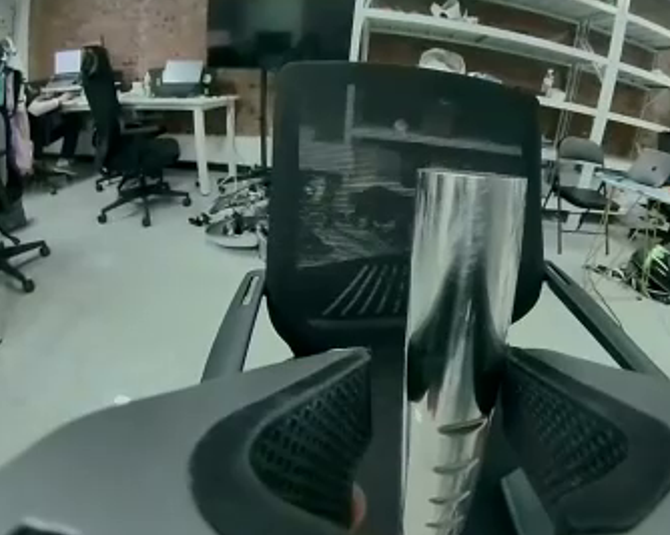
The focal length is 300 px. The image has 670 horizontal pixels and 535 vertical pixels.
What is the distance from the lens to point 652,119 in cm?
191.6

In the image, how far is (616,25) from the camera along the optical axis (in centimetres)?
119.0

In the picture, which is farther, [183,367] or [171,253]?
[171,253]

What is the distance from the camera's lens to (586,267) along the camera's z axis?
158.3 cm

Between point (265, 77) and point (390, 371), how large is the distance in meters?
2.661

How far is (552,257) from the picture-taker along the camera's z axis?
68.24 inches

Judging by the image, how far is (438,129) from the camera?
0.470 metres

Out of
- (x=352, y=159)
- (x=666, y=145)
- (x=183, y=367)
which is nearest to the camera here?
(x=352, y=159)

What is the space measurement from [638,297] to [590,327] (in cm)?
167.4

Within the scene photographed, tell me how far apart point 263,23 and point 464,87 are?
7.922 feet

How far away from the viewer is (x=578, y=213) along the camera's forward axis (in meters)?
2.181

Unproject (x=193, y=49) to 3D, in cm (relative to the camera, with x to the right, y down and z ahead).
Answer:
(-156.6, -204.2, 263.6)

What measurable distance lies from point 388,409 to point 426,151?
454mm

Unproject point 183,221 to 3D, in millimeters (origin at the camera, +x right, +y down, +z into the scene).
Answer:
(-1098, -295, 2237)

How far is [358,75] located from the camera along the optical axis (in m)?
0.459

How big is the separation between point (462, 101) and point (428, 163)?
13.6 centimetres

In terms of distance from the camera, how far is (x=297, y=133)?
18.74 inches

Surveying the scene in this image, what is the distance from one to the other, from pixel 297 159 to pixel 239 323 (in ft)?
0.848

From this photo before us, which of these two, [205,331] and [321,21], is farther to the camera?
[321,21]

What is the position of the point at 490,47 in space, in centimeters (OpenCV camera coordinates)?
(130.2, -201.0, 205.0)

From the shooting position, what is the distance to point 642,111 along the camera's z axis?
1.917 meters

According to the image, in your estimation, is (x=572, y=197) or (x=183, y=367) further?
(x=572, y=197)

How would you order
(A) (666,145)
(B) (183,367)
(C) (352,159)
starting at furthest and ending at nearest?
(A) (666,145)
(B) (183,367)
(C) (352,159)
